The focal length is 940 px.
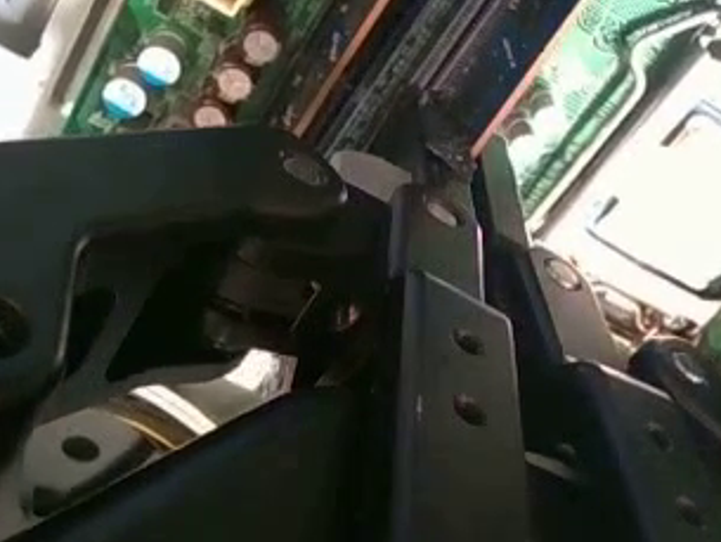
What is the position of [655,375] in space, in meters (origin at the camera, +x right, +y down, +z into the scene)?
(0.036, 0.013, 0.114)

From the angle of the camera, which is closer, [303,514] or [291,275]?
[303,514]

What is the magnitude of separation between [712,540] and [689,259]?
0.417 ft

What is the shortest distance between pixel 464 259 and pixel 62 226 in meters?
0.051

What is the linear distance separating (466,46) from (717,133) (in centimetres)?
5.7

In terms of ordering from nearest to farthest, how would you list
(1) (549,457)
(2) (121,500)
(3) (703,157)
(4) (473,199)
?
(2) (121,500), (1) (549,457), (4) (473,199), (3) (703,157)

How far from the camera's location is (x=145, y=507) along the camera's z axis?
69 mm

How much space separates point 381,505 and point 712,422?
0.052 metres

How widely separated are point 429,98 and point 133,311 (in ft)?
0.260

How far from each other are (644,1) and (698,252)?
57 mm

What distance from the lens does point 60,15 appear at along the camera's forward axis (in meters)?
0.186

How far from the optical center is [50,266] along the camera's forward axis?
79mm

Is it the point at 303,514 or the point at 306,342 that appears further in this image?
the point at 306,342

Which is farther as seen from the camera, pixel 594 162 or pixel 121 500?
pixel 594 162

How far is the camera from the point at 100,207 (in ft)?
0.291

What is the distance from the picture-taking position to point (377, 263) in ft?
0.363

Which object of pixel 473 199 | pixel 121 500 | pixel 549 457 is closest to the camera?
pixel 121 500

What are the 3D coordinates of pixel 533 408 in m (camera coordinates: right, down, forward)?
(0.019, 0.015, 0.105)

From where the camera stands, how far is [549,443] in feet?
0.324

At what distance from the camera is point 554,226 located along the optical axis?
19.5 centimetres

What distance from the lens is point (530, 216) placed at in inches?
7.70

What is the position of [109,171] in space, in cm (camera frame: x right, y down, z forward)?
(-2.5, -1.0, 9.4)

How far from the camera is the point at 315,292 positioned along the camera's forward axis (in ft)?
0.361
